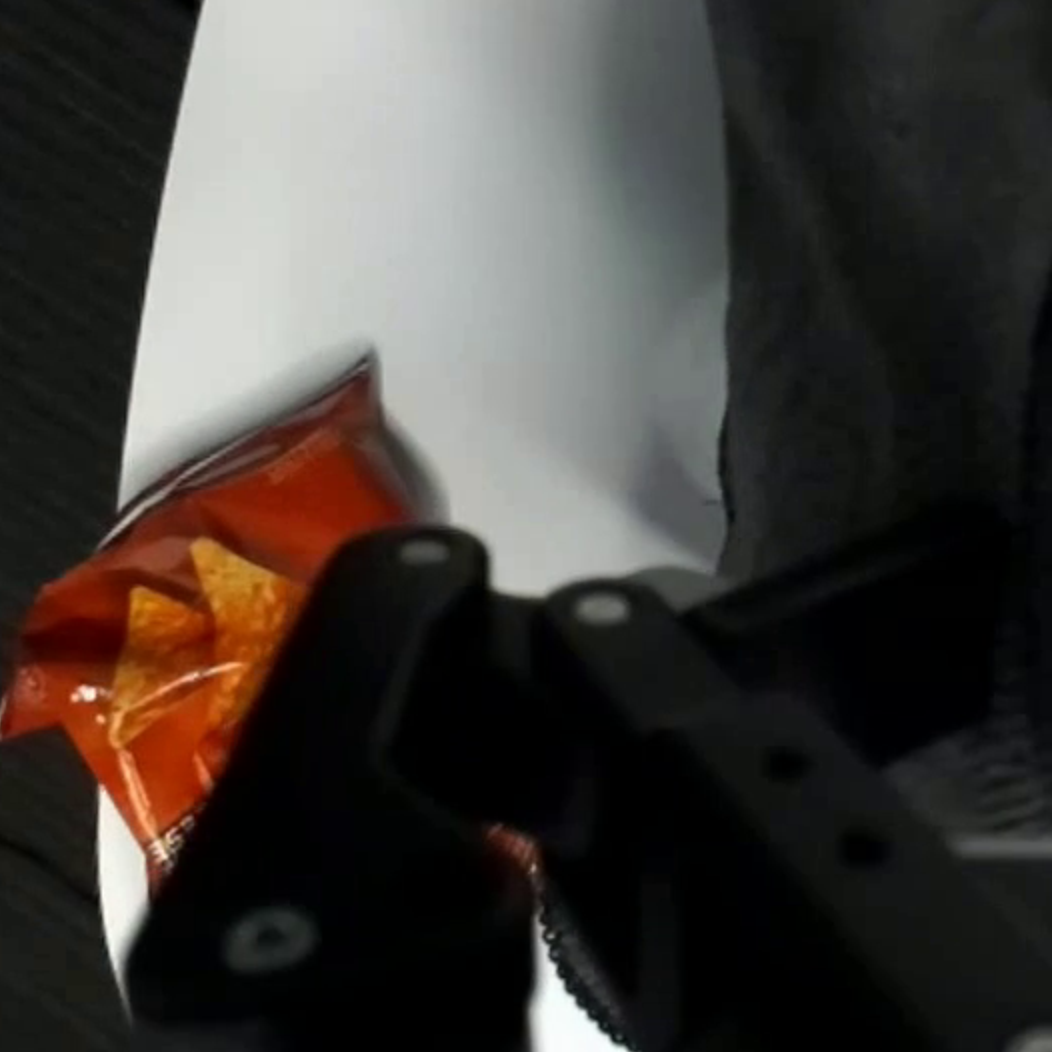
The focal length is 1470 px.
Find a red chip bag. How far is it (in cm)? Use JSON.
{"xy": [215, 585], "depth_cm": 32.6}
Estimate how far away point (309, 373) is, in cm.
34.7
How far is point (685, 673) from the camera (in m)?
0.110
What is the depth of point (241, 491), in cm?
32.6
